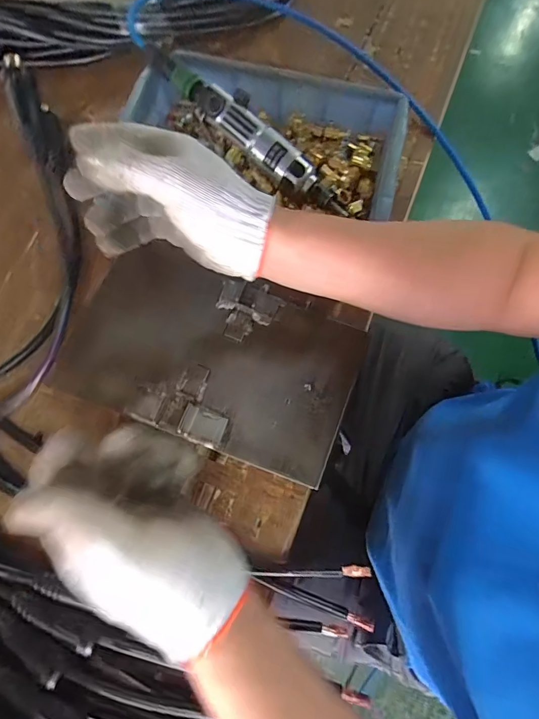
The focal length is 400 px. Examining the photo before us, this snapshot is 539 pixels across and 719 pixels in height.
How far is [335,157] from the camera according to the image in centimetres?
44.2

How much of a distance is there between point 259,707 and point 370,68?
674 millimetres

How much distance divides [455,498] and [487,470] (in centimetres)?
4.9

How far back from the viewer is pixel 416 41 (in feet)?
1.832

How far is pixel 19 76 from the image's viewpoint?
0.341 meters

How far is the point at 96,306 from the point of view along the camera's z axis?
442 millimetres

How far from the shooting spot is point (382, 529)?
45.3cm

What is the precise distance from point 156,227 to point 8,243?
257mm

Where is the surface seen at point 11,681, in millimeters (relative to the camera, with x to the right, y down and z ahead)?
(-198, 247, 322)

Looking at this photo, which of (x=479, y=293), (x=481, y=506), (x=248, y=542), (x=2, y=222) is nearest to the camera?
(x=481, y=506)

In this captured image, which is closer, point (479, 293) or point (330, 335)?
point (479, 293)

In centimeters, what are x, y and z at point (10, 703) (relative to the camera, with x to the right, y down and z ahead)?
(-19.4, 25.8, 31.6)

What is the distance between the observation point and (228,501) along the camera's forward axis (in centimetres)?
40.0

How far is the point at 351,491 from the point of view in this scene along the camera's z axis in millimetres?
539

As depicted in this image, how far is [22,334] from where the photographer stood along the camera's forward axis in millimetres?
449

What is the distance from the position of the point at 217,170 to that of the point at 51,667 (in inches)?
15.77

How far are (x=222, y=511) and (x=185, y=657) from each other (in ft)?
0.536

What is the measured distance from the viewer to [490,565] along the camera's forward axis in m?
0.270

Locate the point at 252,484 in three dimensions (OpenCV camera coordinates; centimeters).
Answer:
(-1.6, 12.4, 40.5)

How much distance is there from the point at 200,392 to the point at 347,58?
19.22 inches

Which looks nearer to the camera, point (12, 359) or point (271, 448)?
point (271, 448)

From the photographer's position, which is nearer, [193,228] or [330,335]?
[193,228]

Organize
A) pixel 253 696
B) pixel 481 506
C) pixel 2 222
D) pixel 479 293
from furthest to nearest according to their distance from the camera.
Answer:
pixel 2 222
pixel 479 293
pixel 481 506
pixel 253 696
